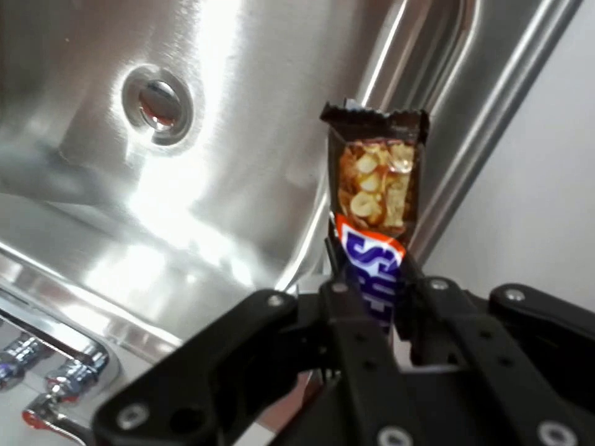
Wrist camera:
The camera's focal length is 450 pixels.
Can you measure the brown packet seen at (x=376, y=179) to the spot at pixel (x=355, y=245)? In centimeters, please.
2.3

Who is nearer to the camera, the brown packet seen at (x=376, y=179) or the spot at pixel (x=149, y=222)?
brown packet seen at (x=376, y=179)

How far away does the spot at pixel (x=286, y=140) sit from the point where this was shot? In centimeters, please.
35.4

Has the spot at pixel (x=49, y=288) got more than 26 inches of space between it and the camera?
no

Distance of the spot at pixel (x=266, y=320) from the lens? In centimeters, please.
11.2

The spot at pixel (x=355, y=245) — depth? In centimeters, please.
14.9

